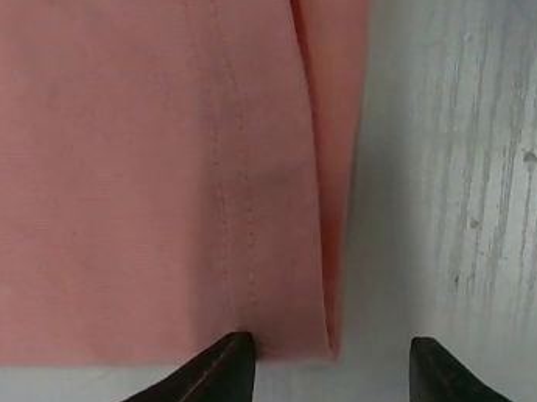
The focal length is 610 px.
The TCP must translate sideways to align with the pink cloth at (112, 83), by 2.0 inches left.
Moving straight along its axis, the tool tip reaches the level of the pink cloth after 1.6 inches.
